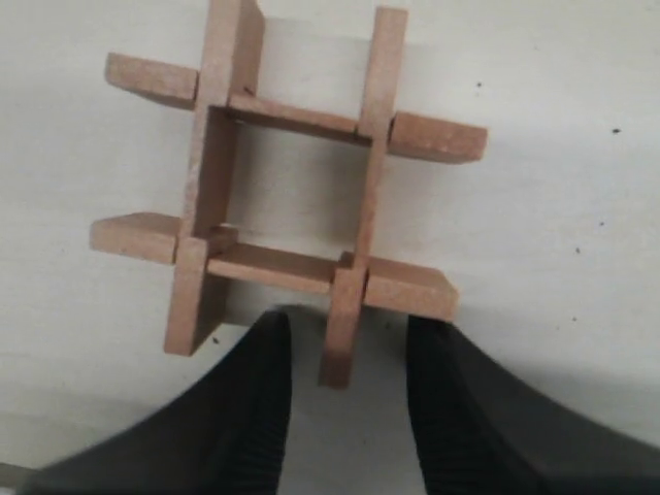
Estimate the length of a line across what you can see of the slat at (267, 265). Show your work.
Real span ≈ 2.5 cm
Endpoints: (216, 256), (331, 278)
Span in the image = √((331 - 216)² + (278 - 256)²) = 117 px
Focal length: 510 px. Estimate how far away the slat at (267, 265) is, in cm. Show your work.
Depth = focal length · real span / span in the image = 510 · 2.5 / 117 = 10.9 cm
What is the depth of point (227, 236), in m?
0.116
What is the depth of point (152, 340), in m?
0.131
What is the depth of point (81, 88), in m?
0.126
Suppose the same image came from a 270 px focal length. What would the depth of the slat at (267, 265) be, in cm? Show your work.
Depth = focal length · real span / span in the image = 270 · 2.5 / 117 = 5.8 cm
